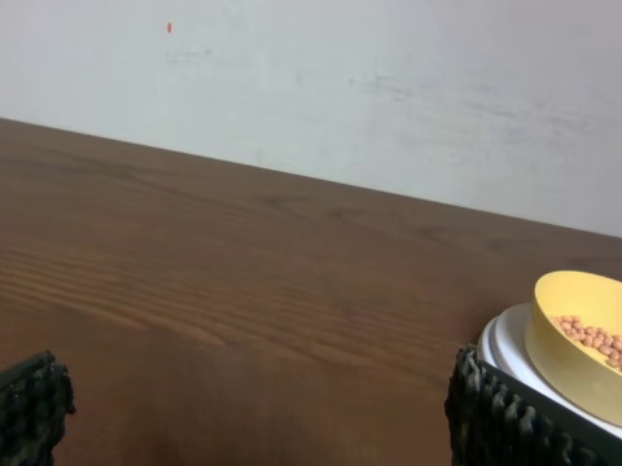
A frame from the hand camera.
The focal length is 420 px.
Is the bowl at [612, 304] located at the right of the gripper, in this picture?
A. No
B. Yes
B.
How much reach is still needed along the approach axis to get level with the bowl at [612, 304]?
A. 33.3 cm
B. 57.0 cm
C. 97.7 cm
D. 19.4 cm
D.
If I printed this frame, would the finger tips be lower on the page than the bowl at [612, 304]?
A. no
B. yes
B.
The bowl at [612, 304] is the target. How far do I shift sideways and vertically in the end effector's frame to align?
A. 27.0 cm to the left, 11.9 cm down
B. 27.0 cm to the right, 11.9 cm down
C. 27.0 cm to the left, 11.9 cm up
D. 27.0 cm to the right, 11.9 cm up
B.
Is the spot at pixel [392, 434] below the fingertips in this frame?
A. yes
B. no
A.
